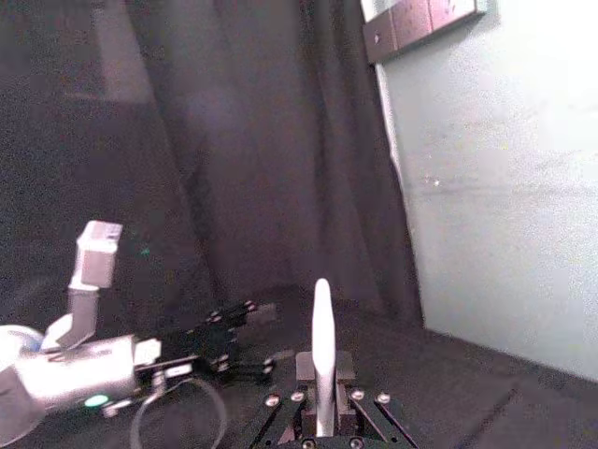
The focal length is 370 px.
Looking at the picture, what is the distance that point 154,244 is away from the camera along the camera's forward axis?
30.44 inches

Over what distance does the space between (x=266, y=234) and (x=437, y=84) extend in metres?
0.49

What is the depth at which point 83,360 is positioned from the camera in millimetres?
337

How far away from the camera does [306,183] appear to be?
0.88 meters

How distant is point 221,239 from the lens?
0.84 metres

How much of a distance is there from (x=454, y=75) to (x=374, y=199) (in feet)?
1.03

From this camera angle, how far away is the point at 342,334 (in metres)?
0.59

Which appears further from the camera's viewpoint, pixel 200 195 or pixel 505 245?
pixel 200 195

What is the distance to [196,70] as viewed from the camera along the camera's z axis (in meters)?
0.77

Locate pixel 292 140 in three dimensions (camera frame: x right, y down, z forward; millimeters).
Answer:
(-13, -197, 856)

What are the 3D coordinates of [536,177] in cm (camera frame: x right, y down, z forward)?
(42.4, -8.6, 64.9)

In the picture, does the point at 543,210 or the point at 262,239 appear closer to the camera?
the point at 543,210

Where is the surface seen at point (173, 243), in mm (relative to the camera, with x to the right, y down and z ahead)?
(-269, 39, 790)

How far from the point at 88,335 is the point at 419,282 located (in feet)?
2.54

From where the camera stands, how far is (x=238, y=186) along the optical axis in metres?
0.84

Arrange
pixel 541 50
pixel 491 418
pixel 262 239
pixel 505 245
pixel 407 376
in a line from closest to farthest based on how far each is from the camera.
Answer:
pixel 491 418 < pixel 407 376 < pixel 541 50 < pixel 505 245 < pixel 262 239

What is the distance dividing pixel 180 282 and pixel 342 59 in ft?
2.05

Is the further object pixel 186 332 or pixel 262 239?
pixel 262 239

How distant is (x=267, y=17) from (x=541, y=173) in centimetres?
63.3

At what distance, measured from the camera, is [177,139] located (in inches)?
30.28

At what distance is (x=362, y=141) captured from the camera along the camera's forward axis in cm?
87.1

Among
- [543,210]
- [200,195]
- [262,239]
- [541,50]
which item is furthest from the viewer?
[262,239]

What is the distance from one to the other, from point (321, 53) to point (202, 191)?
1.366ft
